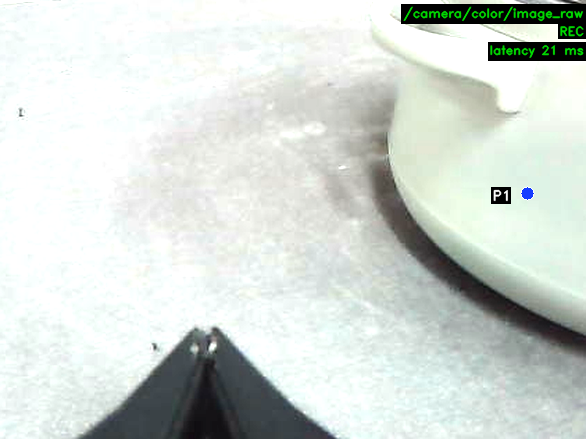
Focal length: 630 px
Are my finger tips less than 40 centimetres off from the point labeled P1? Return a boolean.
true

